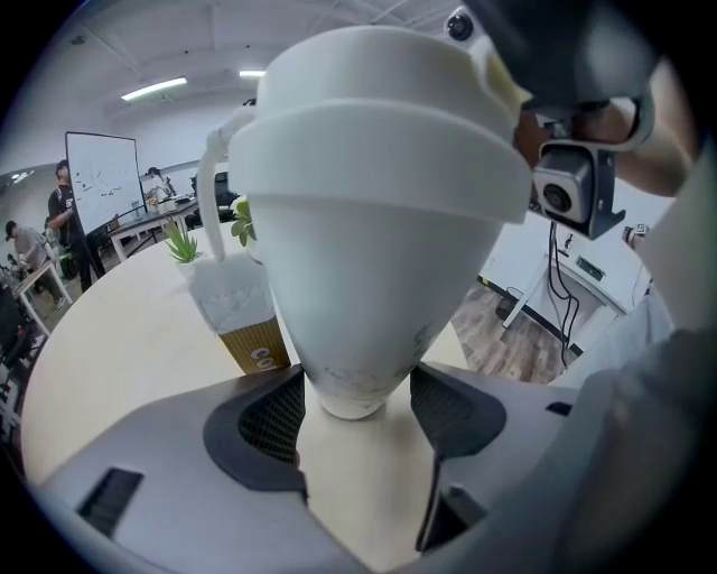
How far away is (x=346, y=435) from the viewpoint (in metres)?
0.113

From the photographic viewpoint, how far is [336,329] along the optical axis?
0.051m

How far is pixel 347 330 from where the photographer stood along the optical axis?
52 mm

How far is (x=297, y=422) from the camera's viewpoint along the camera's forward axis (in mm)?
76

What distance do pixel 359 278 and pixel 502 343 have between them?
1721 millimetres

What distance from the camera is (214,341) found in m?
0.168

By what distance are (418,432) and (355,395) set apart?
97 millimetres

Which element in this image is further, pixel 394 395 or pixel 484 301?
pixel 484 301

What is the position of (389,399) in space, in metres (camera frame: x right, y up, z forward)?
(0.030, -0.110, 0.141)

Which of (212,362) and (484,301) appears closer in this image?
(212,362)

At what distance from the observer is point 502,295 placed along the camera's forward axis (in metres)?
1.710

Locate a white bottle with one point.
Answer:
(371, 213)

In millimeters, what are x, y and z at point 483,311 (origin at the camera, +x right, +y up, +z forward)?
(1249, -266, 1447)

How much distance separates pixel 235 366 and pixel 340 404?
134 millimetres

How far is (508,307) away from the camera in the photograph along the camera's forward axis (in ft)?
4.574

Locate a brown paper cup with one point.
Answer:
[252, 335]

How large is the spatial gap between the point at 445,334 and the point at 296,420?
0.203 m

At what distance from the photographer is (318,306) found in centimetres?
5.4

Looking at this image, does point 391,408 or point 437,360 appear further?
point 437,360
